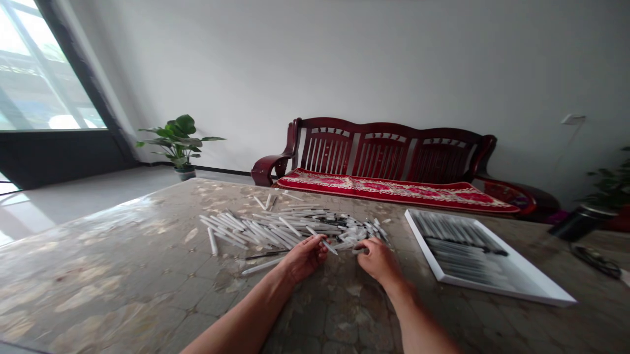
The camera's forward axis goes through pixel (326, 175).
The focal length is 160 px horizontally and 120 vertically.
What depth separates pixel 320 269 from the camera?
36.3cm

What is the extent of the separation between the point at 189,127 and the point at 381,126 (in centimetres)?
179.4

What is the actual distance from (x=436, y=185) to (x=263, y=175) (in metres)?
1.460

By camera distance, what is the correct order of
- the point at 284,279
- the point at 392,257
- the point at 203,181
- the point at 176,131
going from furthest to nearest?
the point at 176,131, the point at 203,181, the point at 392,257, the point at 284,279

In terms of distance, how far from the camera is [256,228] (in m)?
0.454

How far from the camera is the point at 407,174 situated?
144.5cm

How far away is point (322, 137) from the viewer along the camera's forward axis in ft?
4.605

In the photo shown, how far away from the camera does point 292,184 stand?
1.062 metres

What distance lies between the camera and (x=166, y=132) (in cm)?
133.5

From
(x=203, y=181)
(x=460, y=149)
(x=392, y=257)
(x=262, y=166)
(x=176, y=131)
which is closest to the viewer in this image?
(x=392, y=257)

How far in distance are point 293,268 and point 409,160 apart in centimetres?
142.7

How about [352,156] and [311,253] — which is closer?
[311,253]

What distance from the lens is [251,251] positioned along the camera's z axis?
39.2 centimetres

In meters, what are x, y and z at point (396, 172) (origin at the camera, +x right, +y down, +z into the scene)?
(0.646, -0.033, 1.437)

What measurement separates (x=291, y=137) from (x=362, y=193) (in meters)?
0.916

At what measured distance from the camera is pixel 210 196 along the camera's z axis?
625 mm

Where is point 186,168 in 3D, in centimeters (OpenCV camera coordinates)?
(-151.3, -9.3, 166.1)

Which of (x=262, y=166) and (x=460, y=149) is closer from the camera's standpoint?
(x=262, y=166)

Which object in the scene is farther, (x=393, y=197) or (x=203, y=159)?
(x=203, y=159)

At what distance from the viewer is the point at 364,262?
33.9 centimetres

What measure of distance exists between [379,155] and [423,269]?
1196 mm

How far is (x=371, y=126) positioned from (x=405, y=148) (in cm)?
40.4

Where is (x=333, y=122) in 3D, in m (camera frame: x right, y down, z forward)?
(0.057, -0.616, 1.363)
